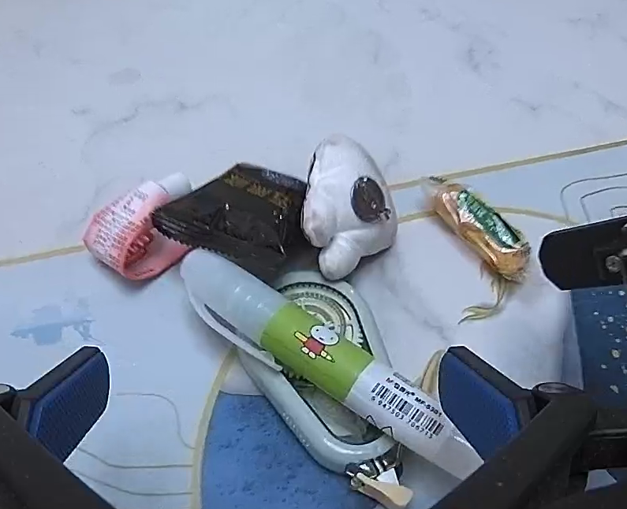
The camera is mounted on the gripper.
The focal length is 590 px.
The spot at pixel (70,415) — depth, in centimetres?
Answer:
11.4 centimetres.
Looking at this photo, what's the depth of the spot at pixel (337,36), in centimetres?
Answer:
36.9 centimetres.
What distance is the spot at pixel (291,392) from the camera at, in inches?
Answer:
7.8 inches.
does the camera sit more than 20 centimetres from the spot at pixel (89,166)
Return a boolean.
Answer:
True
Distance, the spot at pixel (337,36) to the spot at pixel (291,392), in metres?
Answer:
0.256 metres.
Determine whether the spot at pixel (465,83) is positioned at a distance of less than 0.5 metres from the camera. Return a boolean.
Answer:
True
